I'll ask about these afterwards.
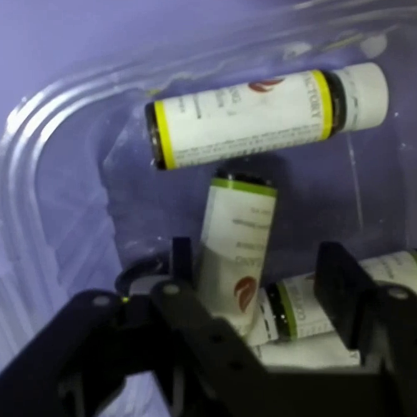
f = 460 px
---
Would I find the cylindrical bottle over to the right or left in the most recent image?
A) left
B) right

B

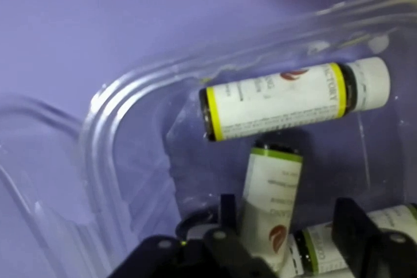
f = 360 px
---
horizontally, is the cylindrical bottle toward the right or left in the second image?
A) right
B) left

A

